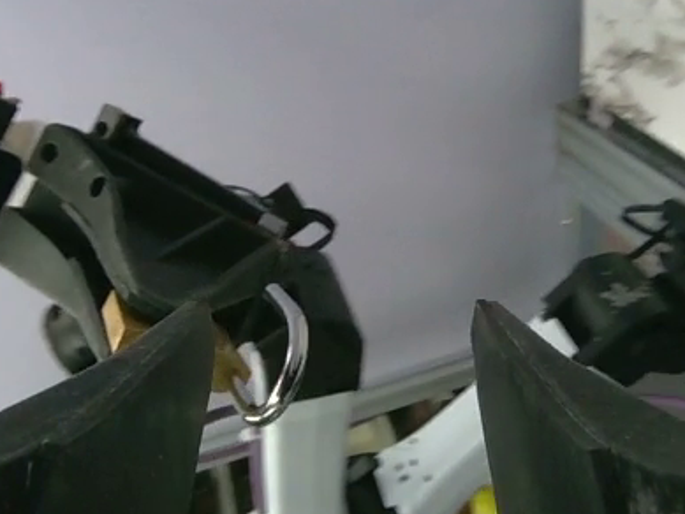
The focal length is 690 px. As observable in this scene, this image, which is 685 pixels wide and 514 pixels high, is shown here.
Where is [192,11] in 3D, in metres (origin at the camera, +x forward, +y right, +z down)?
(0.598, -0.131, -0.215)

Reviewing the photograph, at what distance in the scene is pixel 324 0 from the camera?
24.30 inches

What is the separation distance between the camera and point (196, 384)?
0.126 metres

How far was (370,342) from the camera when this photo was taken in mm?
835

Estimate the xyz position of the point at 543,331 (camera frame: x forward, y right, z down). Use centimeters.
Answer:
(50.4, 14.7, 5.5)

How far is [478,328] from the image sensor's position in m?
0.130

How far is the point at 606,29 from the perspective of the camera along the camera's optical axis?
0.598 meters

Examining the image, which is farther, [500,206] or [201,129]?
[500,206]

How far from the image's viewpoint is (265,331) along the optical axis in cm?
36.3

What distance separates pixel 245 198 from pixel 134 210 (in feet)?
0.160

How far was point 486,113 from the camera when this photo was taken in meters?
0.715

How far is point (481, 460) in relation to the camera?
508mm

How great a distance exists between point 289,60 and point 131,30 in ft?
0.464

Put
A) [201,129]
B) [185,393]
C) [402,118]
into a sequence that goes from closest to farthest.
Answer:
[185,393], [201,129], [402,118]

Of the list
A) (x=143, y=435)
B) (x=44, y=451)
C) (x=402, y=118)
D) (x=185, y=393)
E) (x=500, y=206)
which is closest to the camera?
(x=44, y=451)

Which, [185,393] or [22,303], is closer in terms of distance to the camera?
[185,393]

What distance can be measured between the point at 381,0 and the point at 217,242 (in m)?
0.454

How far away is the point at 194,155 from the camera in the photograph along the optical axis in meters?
0.666

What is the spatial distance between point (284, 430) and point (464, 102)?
0.412 m

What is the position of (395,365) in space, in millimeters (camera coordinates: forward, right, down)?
(863, 66, 133)

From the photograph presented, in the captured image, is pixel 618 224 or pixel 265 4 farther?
pixel 618 224

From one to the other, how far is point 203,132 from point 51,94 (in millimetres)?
134

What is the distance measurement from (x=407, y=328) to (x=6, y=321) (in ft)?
1.427
